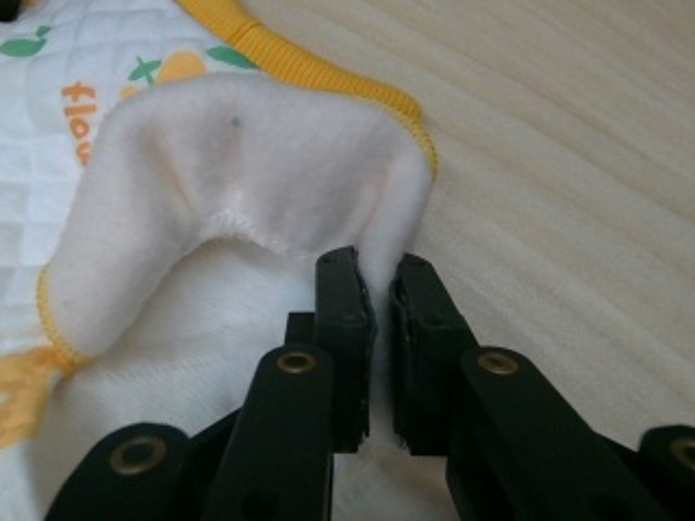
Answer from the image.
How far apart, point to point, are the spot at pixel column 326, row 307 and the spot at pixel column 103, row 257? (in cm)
3.7 cm
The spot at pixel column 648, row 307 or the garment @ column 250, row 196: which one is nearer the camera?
the garment @ column 250, row 196
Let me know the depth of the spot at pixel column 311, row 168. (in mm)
86 mm
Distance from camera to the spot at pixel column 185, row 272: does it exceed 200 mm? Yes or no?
no
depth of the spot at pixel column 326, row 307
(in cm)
7.7 cm
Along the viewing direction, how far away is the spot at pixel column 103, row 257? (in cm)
7.5 cm
